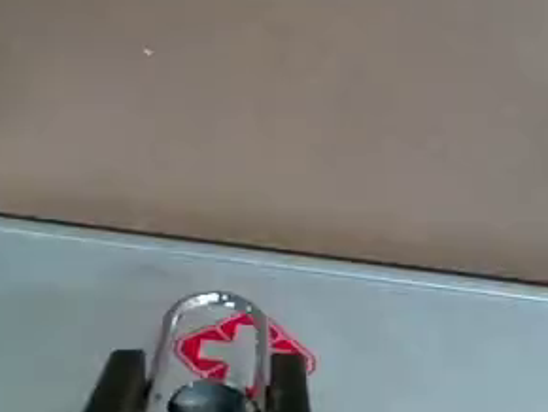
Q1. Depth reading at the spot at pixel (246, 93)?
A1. 0.212 metres.

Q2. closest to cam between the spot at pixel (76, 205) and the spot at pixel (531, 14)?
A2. The spot at pixel (531, 14).

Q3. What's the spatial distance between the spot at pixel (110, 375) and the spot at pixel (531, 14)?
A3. 0.141 metres.

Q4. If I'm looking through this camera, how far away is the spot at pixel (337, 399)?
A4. 0.178 metres.

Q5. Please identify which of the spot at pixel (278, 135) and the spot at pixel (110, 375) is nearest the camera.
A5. The spot at pixel (110, 375).

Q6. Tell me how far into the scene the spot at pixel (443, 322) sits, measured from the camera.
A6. 0.207 metres.

